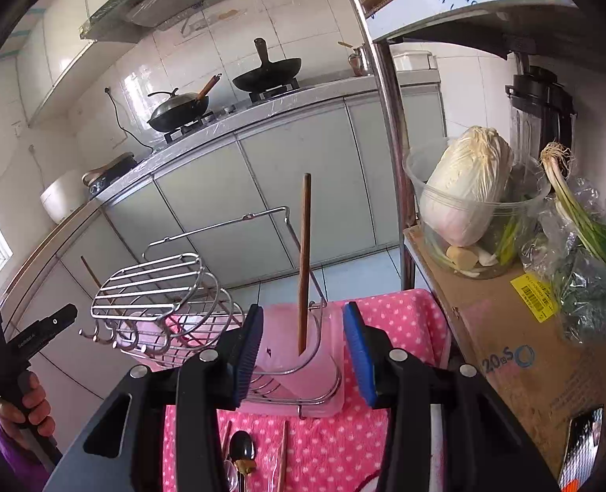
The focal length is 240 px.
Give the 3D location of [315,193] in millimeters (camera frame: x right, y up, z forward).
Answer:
(48, 201, 920)

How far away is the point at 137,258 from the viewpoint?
3.502 ft

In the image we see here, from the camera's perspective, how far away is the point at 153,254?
1.059 metres

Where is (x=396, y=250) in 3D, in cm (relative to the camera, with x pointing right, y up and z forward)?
(44.8, -2.3, 111.7)

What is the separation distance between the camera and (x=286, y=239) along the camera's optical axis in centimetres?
104.5

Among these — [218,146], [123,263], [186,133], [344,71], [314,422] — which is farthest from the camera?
[344,71]

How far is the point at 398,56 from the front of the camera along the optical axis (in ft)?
2.171

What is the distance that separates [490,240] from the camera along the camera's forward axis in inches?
11.04

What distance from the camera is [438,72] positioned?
0.614 meters

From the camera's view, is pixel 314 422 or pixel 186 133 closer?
pixel 314 422

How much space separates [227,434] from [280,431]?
0.082 m

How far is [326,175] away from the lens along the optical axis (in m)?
0.875

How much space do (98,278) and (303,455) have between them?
42.27 inches

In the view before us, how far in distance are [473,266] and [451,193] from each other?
12.0cm

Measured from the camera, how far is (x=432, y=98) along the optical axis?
2.252 feet

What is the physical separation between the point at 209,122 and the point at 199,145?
0.133m

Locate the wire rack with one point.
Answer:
(164, 298)

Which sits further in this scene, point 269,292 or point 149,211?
point 269,292
